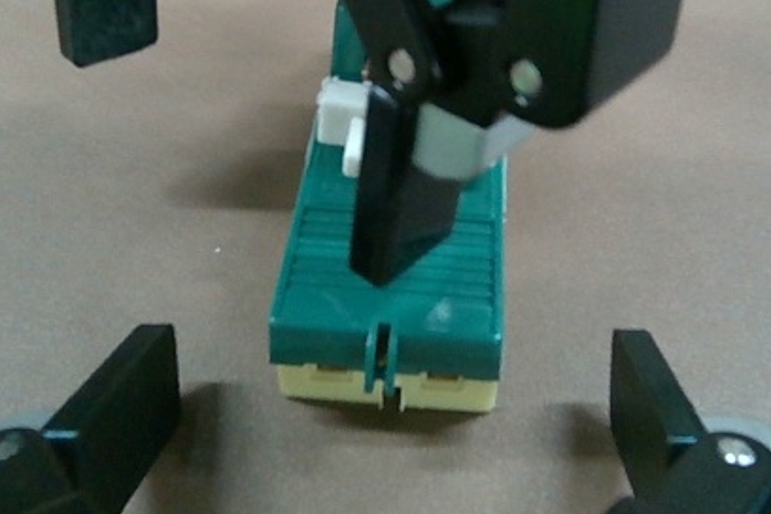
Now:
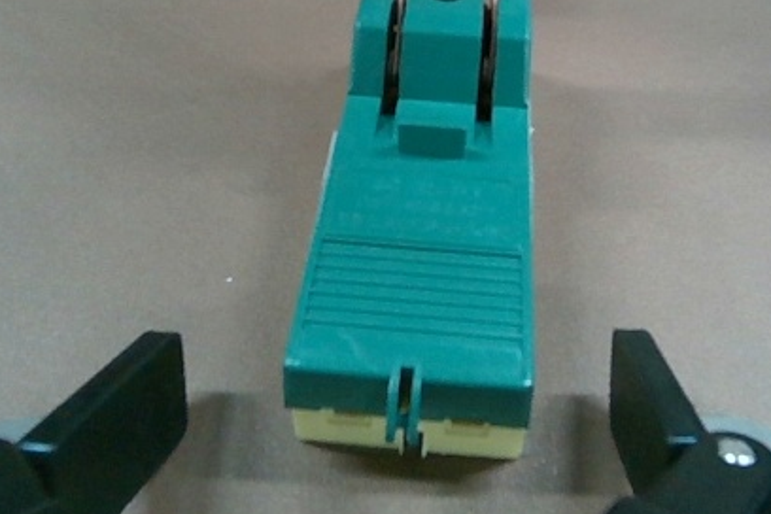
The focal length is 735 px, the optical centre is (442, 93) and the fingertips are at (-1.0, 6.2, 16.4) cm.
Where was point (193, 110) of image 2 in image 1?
[182, 92]
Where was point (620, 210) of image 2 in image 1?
[592, 184]
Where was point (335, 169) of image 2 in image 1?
[316, 145]
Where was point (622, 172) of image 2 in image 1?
[595, 149]
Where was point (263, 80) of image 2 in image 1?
[249, 64]
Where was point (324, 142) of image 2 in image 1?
[306, 121]
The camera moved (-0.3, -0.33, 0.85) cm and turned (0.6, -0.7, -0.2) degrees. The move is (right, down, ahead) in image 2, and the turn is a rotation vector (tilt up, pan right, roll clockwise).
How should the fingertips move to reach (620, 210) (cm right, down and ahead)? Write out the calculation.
Same point in image 1: (592, 184)
Lens distortion: small
Without the rotation = (592, 184) rotated by (-0.6, 0.7, 0.2) degrees = (601, 193)
Shift in x = 601 - 620 = -19 px
Pixels from centre = 601 - 442 = 159 px
Depth = (focal length * move right - pixels from centre * move ahead) / shift = (735 * (-0.3) - 159 * 0.85) / (-19) = (-220.5 - 135.15) / (-19) = -355.65 / (-19) = 18.7 cm
Right of the camera = (x - centre x) * depth / focal length = (620 - 442) * 18.7 / 735 = 4.5 cm
Down from the camera = (y - centre y) * depth / focal length = (210 - 93) * 18.7 / 735 = 3.0 cm
From the fingertips = (right, down, depth) - fingertips = (4.5, 3.0, 18.7) - (-1.0, 6.2, 16.4) = (5.5, -3.2, 2.3) cm
Between the fingers? no
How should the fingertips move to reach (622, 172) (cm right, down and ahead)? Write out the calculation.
Same point in image 1: (595, 149)
Lens distortion: small
Without the rotation = (595, 149) rotated by (-0.6, 0.7, 0.2) degrees = (604, 157)
Shift in x = 604 - 622 = -18 px
Pixels from centre = 604 - 442 = 162 px
Depth = (focal length * move right - pixels from centre * move ahead) / shift = (735 * (-0.3) - 162 * 0.85) / (-18) = (-220.5 - 137.7) / (-18) = -358.2 / (-18) = 19.9 cm
Right of the camera = (x - centre x) * depth / focal length = (622 - 442) * 19.9 / 735 = 4.9 cm
Down from the camera = (y - centre y) * depth / focal length = (172 - 93) * 19.9 / 735 = 2.1 cm
From the fingertips = (right, down, depth) - fingertips = (4.9, 2.1, 19.9) - (-1.0, 6.2, 16.4) = (5.9, -4.1, 3.5) cm
Between the fingers? no
